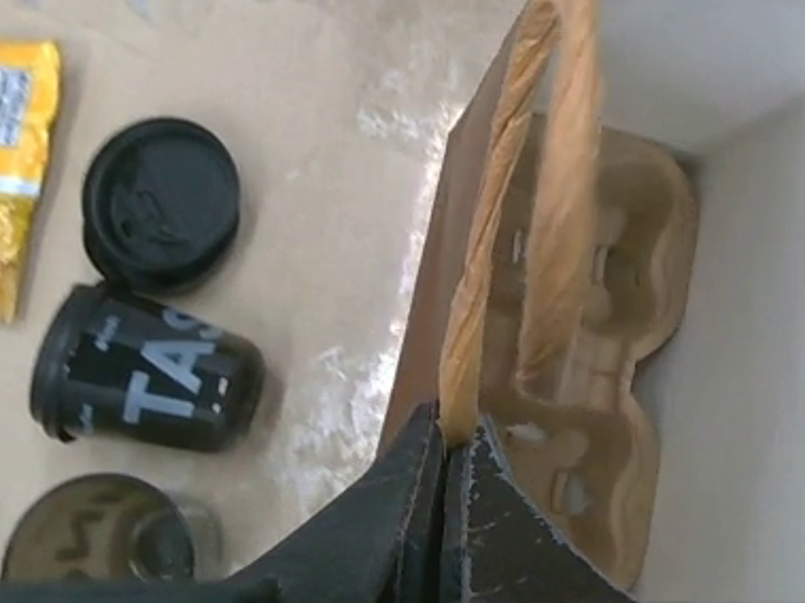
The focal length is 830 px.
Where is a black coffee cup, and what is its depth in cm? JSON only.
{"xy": [134, 368], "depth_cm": 41.5}
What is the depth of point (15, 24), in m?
0.53
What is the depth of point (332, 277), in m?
0.50
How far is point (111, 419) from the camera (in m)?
0.42
